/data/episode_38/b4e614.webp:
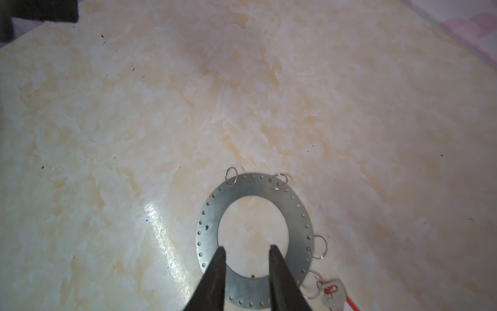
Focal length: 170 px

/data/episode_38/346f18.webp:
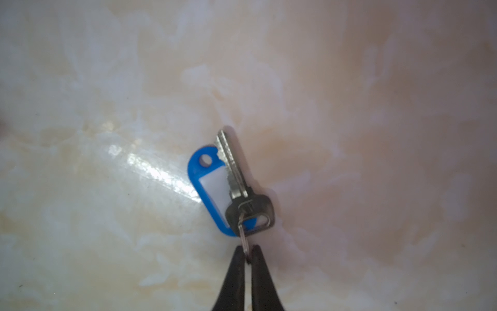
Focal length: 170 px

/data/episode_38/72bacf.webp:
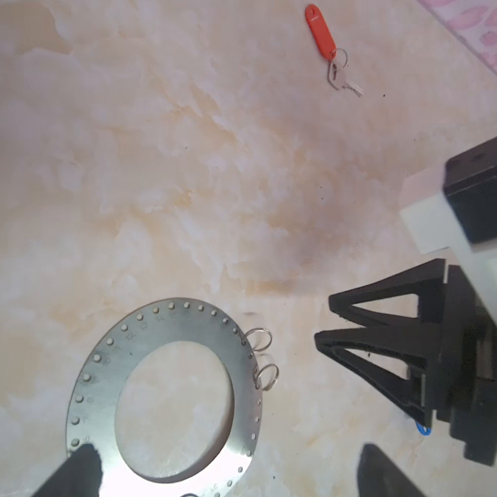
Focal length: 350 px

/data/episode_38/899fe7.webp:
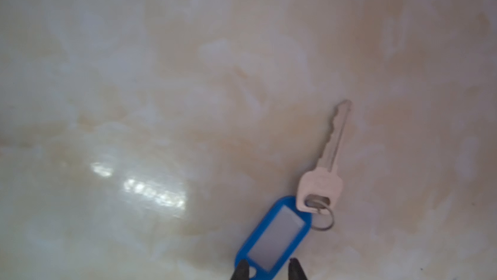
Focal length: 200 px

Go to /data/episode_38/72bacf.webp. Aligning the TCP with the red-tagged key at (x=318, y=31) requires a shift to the right.
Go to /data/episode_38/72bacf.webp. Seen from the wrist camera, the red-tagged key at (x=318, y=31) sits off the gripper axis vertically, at 127 mm up.
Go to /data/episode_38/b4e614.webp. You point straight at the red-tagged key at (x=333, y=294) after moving 94 mm to the right and 120 mm down.
